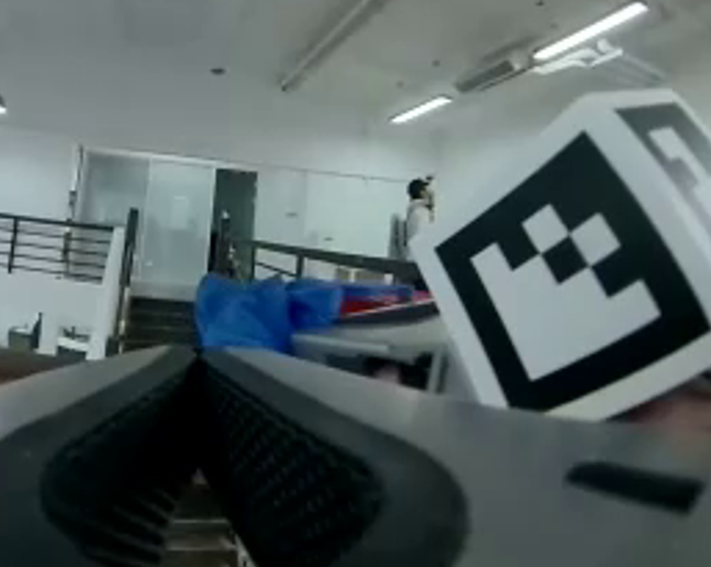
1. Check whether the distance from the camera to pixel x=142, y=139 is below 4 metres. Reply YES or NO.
NO
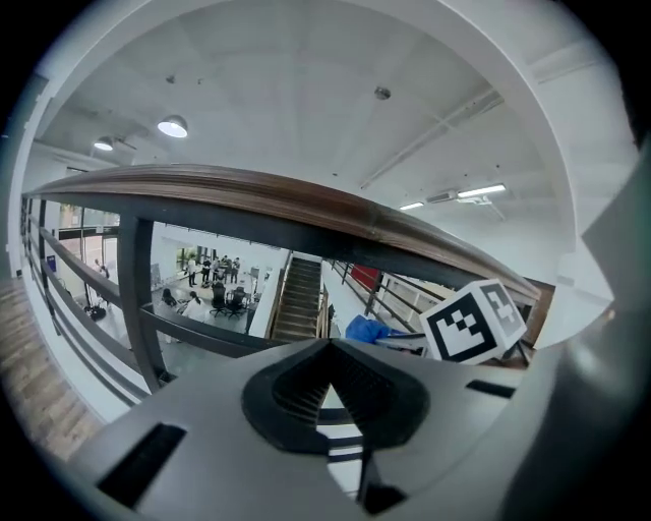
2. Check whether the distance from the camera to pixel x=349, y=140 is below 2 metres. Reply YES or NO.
NO
